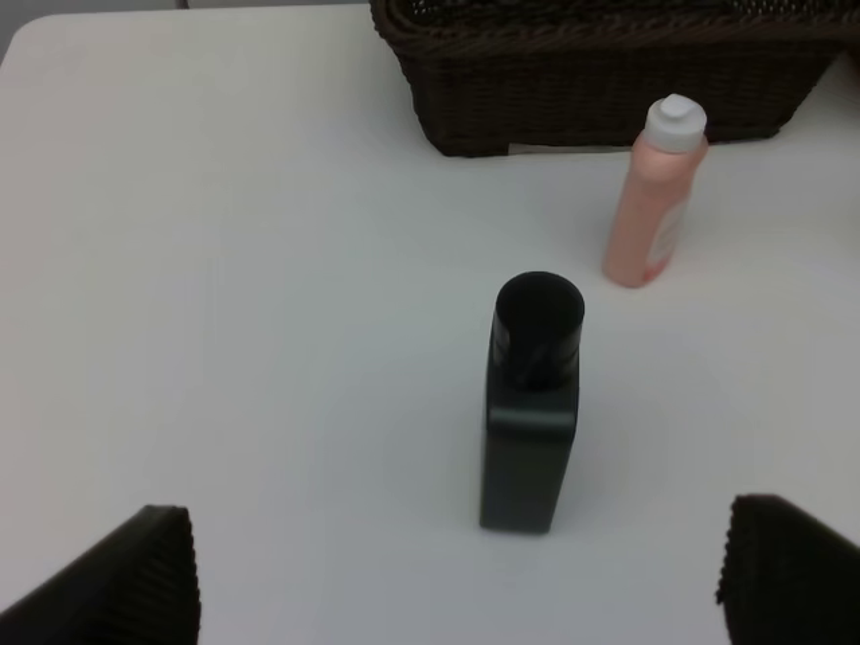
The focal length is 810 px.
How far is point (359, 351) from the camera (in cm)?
44.1
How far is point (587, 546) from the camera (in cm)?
37.5
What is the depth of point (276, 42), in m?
0.615
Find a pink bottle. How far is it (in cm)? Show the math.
Position in the image: (669, 148)
Opposite edges: (624, 181), (687, 202)
Span in the image = √((687 - 624)² + (202 - 181)²) = 66 px
Actual span ≈ 3.3 cm
Distance from the camera = focal length × actual span / span in the image = 810 × 3.3 / 66 = 40.5 cm
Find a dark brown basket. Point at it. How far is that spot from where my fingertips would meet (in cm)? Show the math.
Where the fingertips would meet: pixel (459, 525), depth ≈ 12.4 cm
Dark brown basket: pixel (503, 73), depth ≈ 47.0 cm
Forward = object depth - fingertip depth = 47.0 - 12.4 = 34.6 cm
Right of the fingertips ≈ 3.5 cm
Down from the fingertips ≈ -17.6 cm
Straight-line distance = √(forward² + right² + down²) = √(34.6² + 3.5² + (-17.6)²) = 39.0 cm
